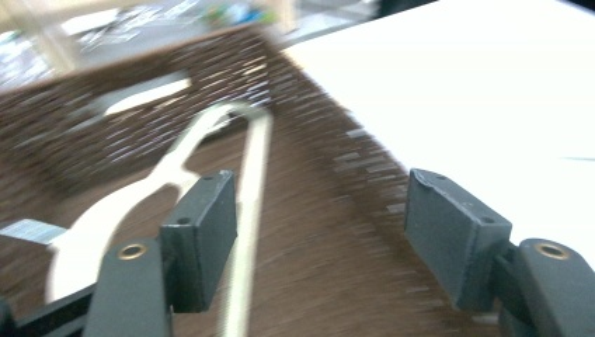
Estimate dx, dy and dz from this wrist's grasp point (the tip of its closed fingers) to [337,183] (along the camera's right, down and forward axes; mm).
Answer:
(29, 7, 186)

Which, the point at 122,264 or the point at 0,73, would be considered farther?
the point at 0,73

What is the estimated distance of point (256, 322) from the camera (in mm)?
236

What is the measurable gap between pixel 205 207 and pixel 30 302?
9.48 inches

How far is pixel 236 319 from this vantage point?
238 mm

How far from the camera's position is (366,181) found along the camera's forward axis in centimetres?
24.7

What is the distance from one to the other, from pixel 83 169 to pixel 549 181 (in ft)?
1.629

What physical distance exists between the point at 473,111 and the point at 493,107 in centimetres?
3.1

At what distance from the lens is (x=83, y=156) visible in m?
0.306

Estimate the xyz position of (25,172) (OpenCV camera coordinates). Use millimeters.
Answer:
(-246, 3, 273)

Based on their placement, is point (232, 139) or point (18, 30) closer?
point (232, 139)

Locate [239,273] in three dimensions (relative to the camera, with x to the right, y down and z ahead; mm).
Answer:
(-50, 89, 260)

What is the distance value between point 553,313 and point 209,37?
1.025 ft

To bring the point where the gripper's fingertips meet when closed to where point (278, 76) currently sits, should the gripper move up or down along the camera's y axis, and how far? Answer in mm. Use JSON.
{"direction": "up", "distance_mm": 102}

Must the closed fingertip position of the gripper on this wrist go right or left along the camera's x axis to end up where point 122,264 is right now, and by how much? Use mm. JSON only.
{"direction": "left", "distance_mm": 46}

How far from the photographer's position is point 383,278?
0.253 meters

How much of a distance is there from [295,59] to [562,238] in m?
0.300

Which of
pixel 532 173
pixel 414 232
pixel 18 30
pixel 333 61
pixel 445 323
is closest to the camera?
pixel 414 232

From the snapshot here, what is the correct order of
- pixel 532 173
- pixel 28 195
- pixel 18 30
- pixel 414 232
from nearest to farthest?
1. pixel 414 232
2. pixel 28 195
3. pixel 532 173
4. pixel 18 30

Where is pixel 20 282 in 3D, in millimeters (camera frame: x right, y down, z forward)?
(-200, 83, 219)

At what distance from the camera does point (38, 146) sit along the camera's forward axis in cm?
27.7

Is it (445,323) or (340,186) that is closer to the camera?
(445,323)

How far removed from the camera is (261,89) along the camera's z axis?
1.145 ft

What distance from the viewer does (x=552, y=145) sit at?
0.361 meters

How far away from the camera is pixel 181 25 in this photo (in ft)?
6.217

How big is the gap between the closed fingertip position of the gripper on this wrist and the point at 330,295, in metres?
0.166

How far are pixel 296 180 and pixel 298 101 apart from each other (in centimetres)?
8.1
